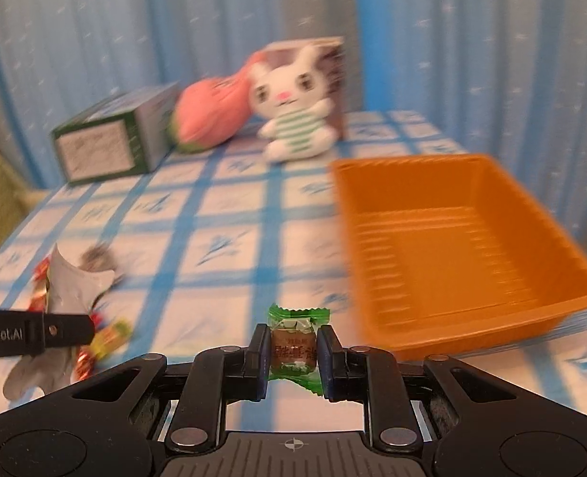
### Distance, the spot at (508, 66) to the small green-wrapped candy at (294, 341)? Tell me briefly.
833 mm or so.

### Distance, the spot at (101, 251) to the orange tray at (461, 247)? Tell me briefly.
431 mm or so.

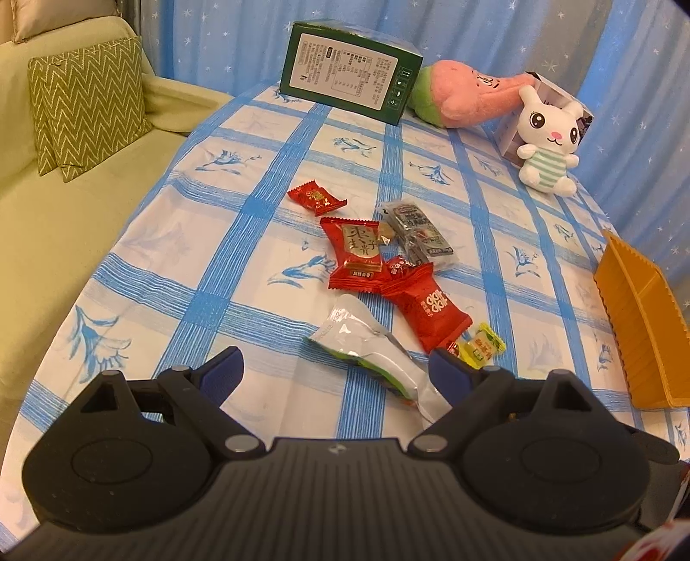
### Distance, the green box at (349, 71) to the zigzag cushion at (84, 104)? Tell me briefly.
795 mm or so.

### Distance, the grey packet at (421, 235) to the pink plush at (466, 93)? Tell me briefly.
368 mm or so.

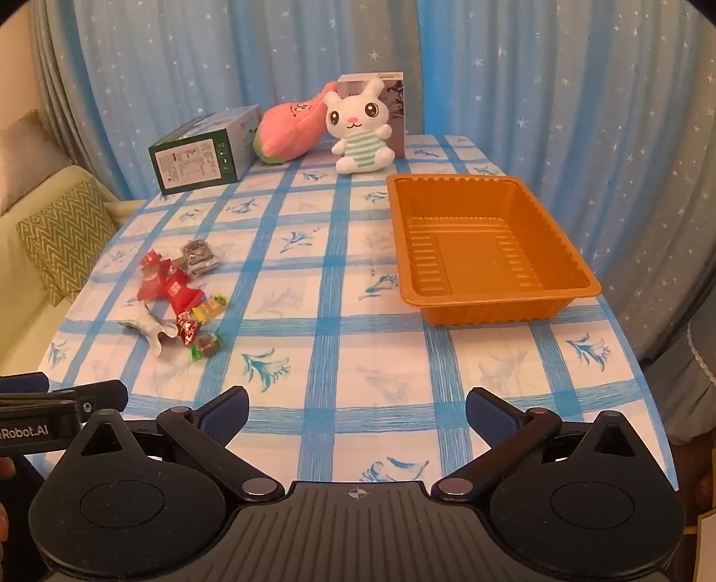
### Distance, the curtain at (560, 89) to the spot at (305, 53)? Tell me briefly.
697 mm or so.

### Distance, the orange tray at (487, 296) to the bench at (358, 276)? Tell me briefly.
176 mm or so.

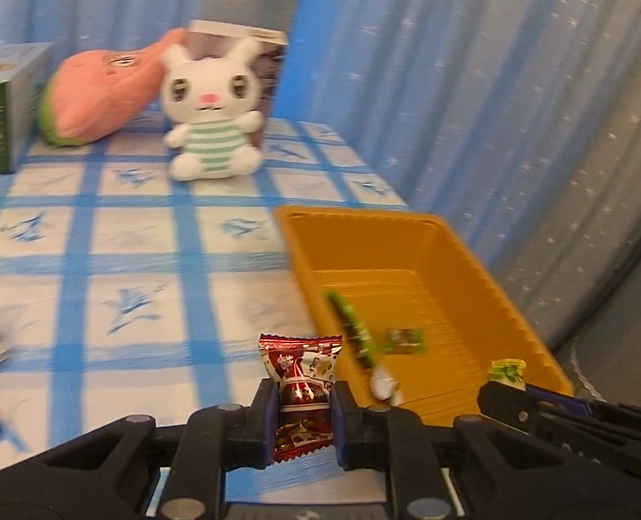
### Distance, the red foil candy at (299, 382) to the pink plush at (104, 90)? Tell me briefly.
521 mm or so.

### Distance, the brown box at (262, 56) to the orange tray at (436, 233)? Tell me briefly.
332 mm or so.

